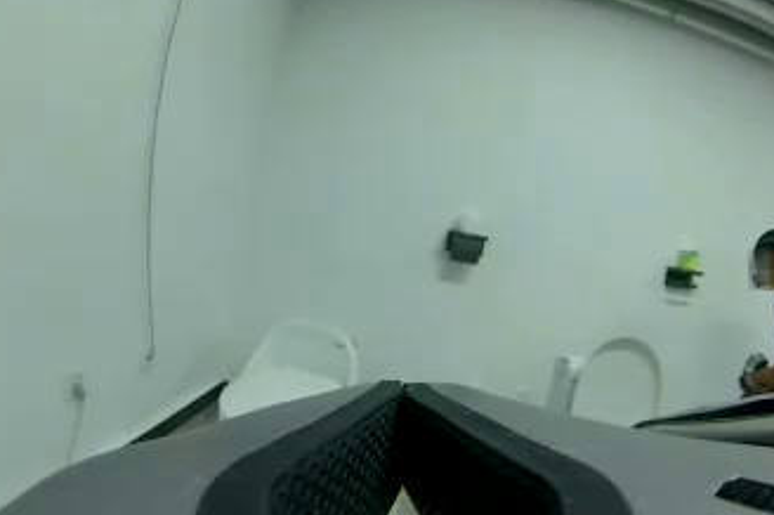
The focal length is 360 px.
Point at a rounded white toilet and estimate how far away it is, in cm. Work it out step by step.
Position in the image: (286, 367)
Endpoints: (238, 373), (355, 343)
Span in the image = sqrt((355 - 238)^2 + (373 - 343)^2) = 121 px
Real span ≈ 44.6 cm
Depth = focal length * real span / span in the image = 360 * 44.6 / 121 = 132.7 cm
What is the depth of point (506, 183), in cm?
159.8
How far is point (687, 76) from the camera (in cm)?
151.6
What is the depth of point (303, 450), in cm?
6.8
